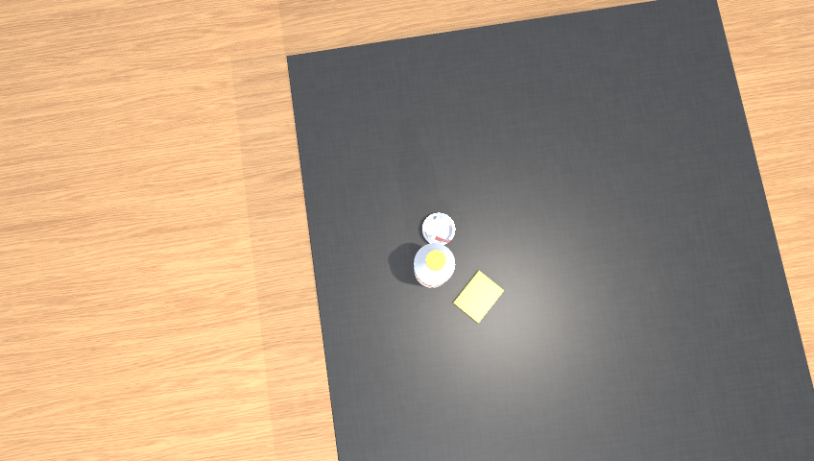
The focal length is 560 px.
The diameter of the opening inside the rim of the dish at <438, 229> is 5.1 cm.
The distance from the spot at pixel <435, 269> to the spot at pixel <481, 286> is 20.7 cm.
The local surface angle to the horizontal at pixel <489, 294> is 0°.
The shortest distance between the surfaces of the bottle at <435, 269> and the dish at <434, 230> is 1.0 cm.
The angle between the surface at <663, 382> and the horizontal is 0°.
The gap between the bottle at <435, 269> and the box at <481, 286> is 3.4 cm.
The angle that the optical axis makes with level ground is 82°.
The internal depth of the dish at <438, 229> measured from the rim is 2.0 cm.
